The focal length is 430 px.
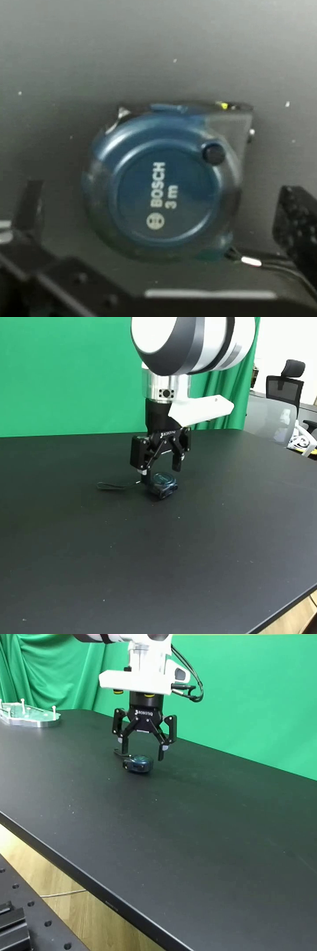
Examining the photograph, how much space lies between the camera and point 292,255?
16.0cm

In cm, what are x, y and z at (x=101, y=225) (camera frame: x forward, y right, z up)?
(16.4, -2.2, -2.6)

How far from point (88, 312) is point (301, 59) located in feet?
0.474

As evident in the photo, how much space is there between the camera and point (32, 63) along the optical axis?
0.176 m

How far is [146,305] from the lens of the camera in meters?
0.084

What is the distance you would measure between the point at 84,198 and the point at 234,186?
0.055m

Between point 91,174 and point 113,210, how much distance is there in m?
0.016

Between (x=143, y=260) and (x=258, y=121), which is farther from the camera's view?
(x=258, y=121)

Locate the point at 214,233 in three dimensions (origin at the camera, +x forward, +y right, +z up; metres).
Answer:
(0.170, 0.020, -0.028)

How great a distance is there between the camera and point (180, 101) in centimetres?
18.6

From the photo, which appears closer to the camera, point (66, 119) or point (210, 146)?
point (210, 146)

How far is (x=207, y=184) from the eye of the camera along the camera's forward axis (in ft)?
0.535

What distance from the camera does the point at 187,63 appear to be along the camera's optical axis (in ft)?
0.600

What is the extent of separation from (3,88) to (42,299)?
115 millimetres

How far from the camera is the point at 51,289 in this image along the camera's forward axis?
8.6 cm

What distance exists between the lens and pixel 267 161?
199 mm

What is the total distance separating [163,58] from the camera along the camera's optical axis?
181mm

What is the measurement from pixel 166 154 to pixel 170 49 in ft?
0.160

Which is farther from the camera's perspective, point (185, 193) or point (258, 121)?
point (258, 121)

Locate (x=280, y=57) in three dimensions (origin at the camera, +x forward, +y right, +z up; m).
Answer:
(0.186, 0.048, 0.041)
